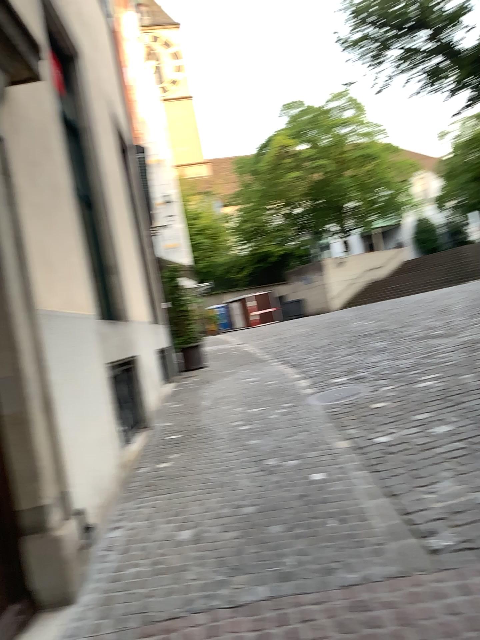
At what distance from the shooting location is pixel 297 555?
2.77 m

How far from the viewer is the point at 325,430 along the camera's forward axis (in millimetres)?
4832

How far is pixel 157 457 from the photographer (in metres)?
4.99

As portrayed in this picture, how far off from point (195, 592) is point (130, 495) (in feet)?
5.37

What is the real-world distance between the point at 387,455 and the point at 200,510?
1424 mm

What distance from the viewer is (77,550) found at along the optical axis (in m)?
2.81

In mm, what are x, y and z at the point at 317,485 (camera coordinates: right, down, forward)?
(519, 1131, 3625)

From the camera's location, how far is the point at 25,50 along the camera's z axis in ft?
10.1

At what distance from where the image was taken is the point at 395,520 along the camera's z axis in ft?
9.63

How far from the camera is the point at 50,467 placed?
2840mm

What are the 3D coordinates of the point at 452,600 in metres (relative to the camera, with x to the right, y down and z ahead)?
(0.87, 1.15, 2.19)

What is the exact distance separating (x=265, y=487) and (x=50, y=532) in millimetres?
1537

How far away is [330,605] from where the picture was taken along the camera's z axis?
2311 mm

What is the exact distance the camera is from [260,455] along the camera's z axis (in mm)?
4469

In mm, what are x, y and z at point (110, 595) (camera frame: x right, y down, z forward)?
(-668, 1412, 2727)
